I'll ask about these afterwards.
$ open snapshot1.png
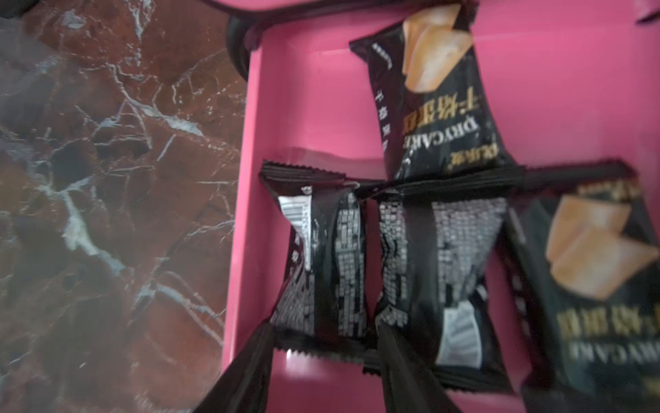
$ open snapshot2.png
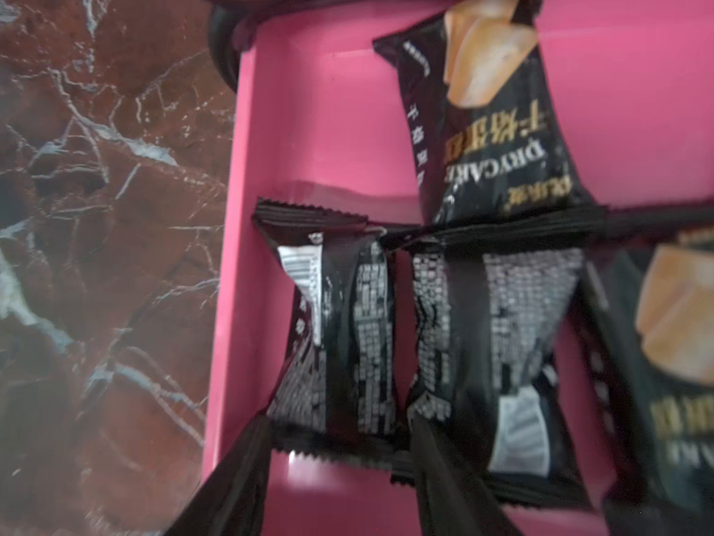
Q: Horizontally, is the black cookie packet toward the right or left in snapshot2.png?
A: Right.
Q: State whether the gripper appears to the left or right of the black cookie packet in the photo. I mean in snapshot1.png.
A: Left.
